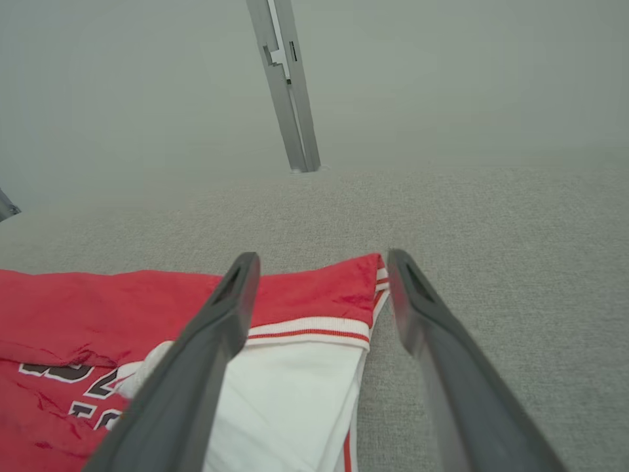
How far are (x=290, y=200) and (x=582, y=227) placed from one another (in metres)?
0.277

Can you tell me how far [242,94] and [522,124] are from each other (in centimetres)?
56.9

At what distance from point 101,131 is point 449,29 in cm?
81.7

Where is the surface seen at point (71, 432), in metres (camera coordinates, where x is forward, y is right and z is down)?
(0.190, -0.147, 0.119)

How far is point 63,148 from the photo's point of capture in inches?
33.62

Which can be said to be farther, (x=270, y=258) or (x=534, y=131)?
(x=534, y=131)

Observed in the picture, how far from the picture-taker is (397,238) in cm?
28.9

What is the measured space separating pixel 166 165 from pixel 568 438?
891mm

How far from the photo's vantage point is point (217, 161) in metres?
0.798

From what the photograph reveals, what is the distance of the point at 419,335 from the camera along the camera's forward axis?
0.080 meters

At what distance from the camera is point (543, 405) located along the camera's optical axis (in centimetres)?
16.6

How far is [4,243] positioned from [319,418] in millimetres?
551

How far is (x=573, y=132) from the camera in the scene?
0.618m

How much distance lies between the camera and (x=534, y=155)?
377mm

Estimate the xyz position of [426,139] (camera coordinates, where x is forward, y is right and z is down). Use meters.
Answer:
(0.678, 0.235, -0.201)

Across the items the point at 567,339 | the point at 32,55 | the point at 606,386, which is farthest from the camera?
the point at 32,55

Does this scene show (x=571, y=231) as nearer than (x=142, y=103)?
Yes

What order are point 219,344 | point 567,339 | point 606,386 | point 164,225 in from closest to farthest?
point 219,344 < point 606,386 < point 567,339 < point 164,225

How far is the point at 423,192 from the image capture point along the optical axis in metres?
0.349

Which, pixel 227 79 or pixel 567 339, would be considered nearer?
pixel 567 339

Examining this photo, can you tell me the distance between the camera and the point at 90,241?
396 mm

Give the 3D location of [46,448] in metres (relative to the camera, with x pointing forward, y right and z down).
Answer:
(0.184, -0.159, 0.127)

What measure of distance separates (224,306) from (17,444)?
220 mm
